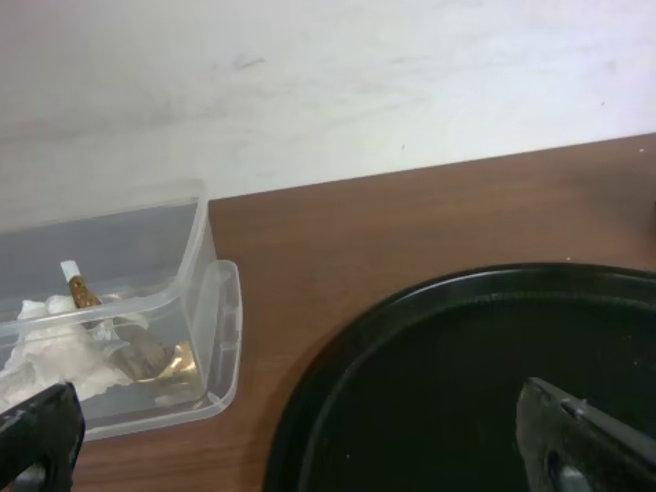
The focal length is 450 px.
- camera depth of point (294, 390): 11.5 inches
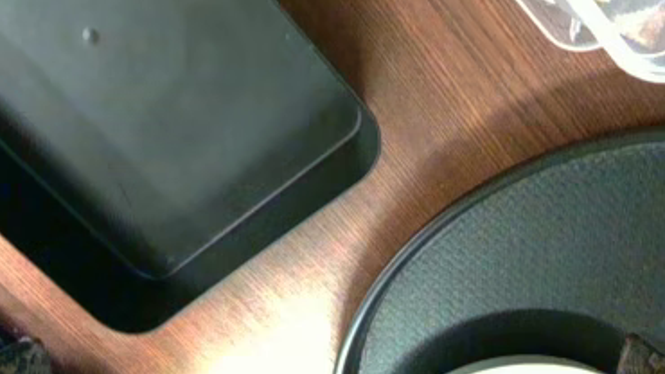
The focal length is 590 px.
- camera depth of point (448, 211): 12.6 inches
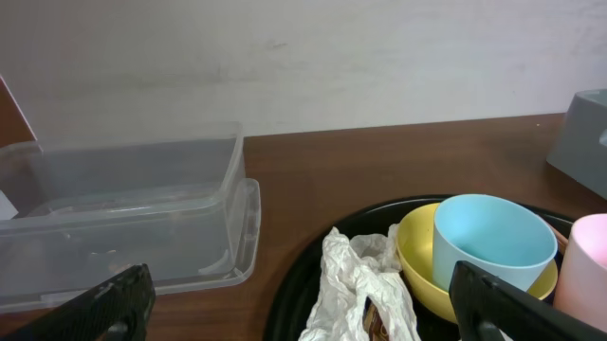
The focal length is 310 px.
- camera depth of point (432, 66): 22.4 inches
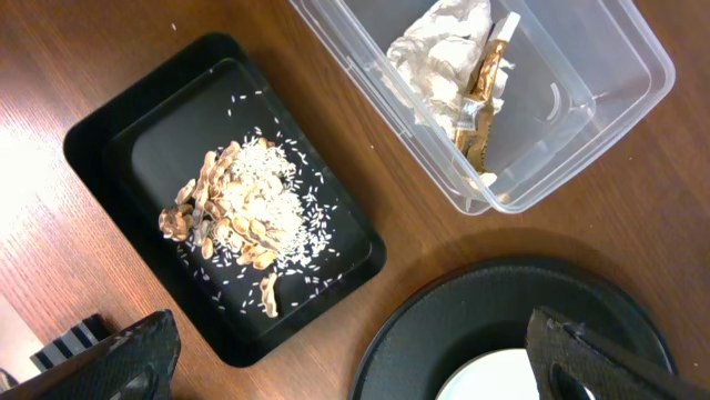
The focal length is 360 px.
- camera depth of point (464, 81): 13.4 inches
